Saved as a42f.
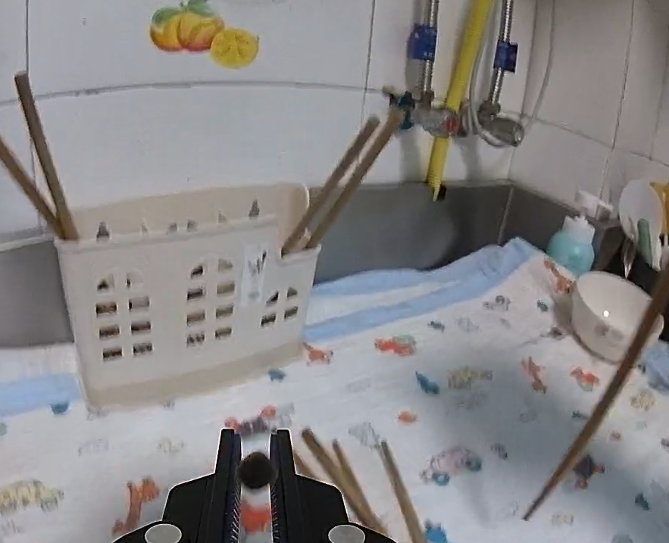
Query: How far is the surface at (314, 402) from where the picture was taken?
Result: 36 cm
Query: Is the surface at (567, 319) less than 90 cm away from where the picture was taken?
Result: yes
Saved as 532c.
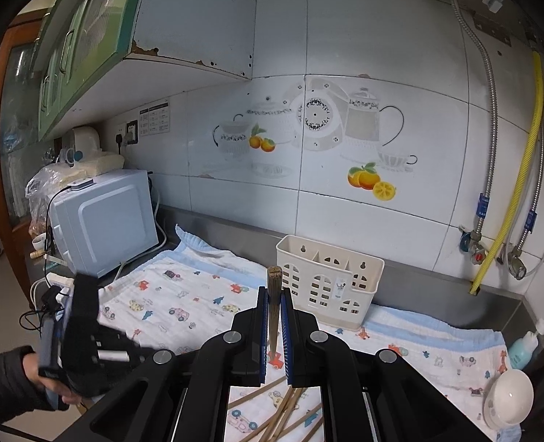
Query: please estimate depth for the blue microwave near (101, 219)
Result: 46 cm
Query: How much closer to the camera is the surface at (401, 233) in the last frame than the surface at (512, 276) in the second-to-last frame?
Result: 18 cm
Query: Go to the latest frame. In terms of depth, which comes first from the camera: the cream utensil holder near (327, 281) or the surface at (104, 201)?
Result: the cream utensil holder near (327, 281)
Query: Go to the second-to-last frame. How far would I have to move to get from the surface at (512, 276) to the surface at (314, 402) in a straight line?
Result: 35 cm
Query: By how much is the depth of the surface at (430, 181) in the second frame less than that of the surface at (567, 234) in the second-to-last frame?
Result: 23 cm
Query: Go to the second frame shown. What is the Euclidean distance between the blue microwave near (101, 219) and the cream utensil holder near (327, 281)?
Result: 56 cm
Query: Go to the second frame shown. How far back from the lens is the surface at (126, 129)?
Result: 68 cm
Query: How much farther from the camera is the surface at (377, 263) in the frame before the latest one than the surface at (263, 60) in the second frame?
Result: 17 cm
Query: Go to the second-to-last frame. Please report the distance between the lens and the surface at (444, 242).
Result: 64 cm
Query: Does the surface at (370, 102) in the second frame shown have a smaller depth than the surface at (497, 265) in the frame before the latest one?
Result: yes
